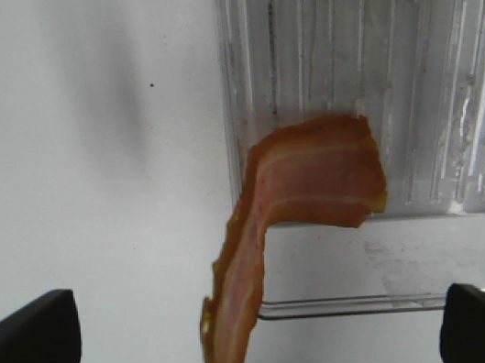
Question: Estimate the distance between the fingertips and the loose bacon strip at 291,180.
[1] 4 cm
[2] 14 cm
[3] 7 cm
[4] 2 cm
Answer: [3] 7 cm

